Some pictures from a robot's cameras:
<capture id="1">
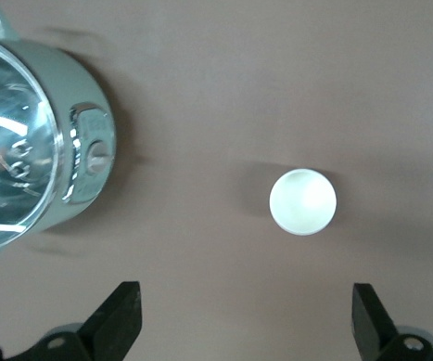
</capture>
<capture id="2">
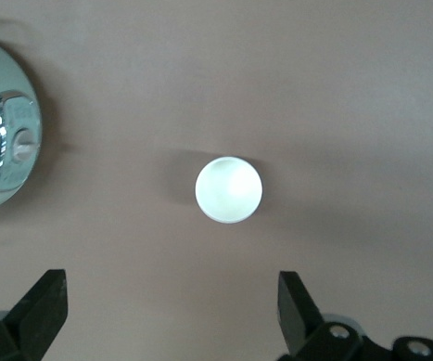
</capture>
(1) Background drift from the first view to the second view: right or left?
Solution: left
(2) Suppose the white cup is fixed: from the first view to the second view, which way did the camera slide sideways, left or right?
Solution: right
